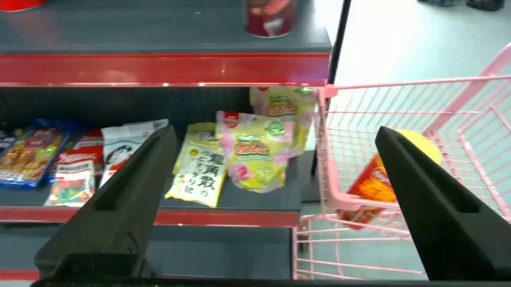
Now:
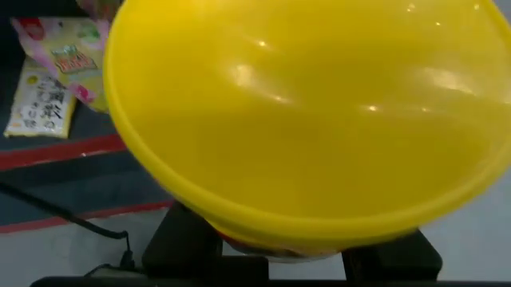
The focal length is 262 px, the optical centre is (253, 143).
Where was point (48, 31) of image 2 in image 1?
[241, 122]
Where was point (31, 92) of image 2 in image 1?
[192, 162]
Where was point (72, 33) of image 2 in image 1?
[261, 126]
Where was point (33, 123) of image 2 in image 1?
[191, 189]
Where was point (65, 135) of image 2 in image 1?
[214, 204]
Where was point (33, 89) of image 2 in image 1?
[194, 160]
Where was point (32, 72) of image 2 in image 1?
[194, 146]
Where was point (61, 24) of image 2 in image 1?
[254, 119]
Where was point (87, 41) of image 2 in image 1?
[270, 134]
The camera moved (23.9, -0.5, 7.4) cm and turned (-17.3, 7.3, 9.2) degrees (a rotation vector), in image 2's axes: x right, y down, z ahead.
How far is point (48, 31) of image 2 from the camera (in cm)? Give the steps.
Same point in image 1: (241, 122)
Lens distortion: small
Corrected for the turn = (241, 122) rotated by (17.3, -7.3, -9.2) degrees = (195, 42)
Parallax in x = 195 - 48 = 147 px
Pixels from centre = 195 - 253 = -58 px
Depth = (focal length · move right - pixels from centre · move ahead) / parallax = (262 · 23.9 - (-58) · 7.4) / 147 = (6261.8 - (-429.2)) / 147 = 6691 / 147 = 45.5 cm
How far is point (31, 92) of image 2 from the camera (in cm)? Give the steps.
Same point in image 1: (192, 162)
Lens distortion: small
Corrected for the turn = (192, 162) rotated by (17.3, -7.3, -9.2) degrees = (151, 94)
Parallax in x = 151 - 31 = 120 px
Pixels from centre = 151 - 253 = -102 px
Depth = (focal length · move right - pixels from centre · move ahead) / parallax = (262 · 23.9 - (-102) · 7.4) / 120 = (6261.8 - (-754.8)) / 120 = 7016.6 / 120 = 58.5 cm
